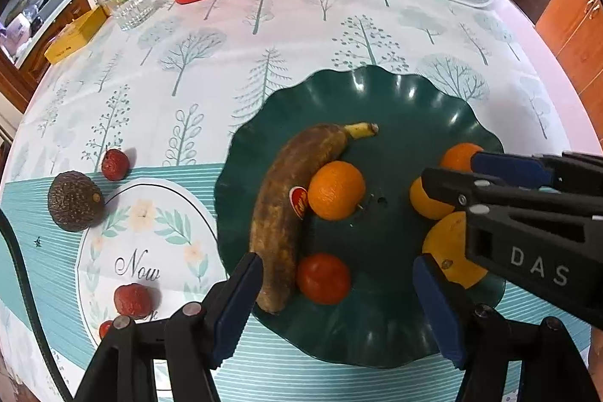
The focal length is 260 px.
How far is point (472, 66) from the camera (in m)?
0.271
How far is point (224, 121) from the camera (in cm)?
22.9
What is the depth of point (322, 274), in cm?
15.7
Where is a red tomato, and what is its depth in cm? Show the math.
Position in the image: (323, 277)
Edges: (297, 279), (350, 279)
Span in the image = 350 - 297 = 53 px
Real span: about 3.4 cm
Depth = focal length * real span / span in the image = 260 * 3.4 / 53 = 16.7 cm
